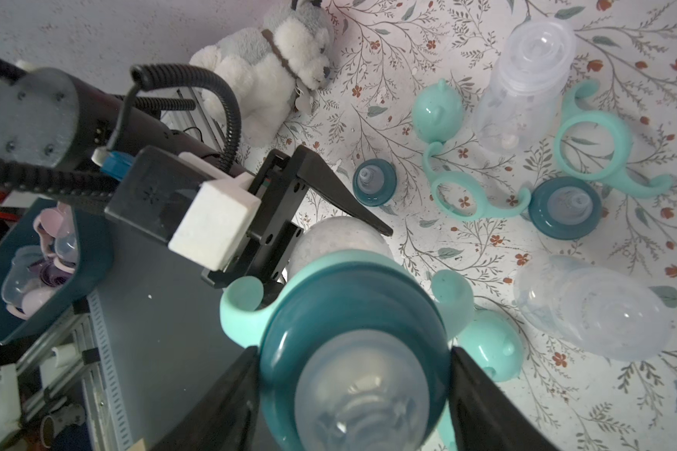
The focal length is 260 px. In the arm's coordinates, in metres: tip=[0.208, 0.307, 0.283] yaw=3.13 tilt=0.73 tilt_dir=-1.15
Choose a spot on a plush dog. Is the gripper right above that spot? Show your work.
Plush dog: pixel (271, 61)
Going straight down, the gripper lands at: (355, 363)
Gap right in the image ~ -0.199 m
Gap up in the image ~ 0.313 m
Image right, in the arm's axes = (cos(yaw), sin(yaw)) = (cos(3.13), sin(3.13)) = (-1.000, 0.012)
Image up, in the arm's axes = (-sin(yaw), cos(yaw)) = (-0.012, -1.000)
Move = gap right * image right + gap up * image up = -0.199 * (-1.000, 0.012) + 0.313 * (-0.012, -1.000) = (0.195, -0.315) m
Target = tip + move = (0.208, 0.307) + (0.195, -0.315) = (0.403, -0.008) m
Length of the move = sqrt(0.195**2 + (-0.315)**2) = 0.370 m
Lined up (within 0.02 m)? 0.370 >= 0.02, so no
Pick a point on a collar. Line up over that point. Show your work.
Collar: pixel (266, 32)
Going straight down, the gripper lands at: (355, 363)
Gap right in the image ~ -0.208 m
Gap up in the image ~ 0.358 m
Image right, in the arm's axes = (cos(yaw), sin(yaw)) = (cos(3.13), sin(3.13)) = (-1.000, 0.012)
Image up, in the arm's axes = (-sin(yaw), cos(yaw)) = (-0.012, -1.000)
Move = gap right * image right + gap up * image up = -0.208 * (-1.000, 0.012) + 0.358 * (-0.012, -1.000) = (0.204, -0.360) m
Target = tip + move = (0.208, 0.307) + (0.204, -0.360) = (0.412, -0.053) m
Length of the move = sqrt(0.204**2 + (-0.360)**2) = 0.414 m
Lined up to begin with (within 0.02 m)? 0.414 >= 0.02, so no
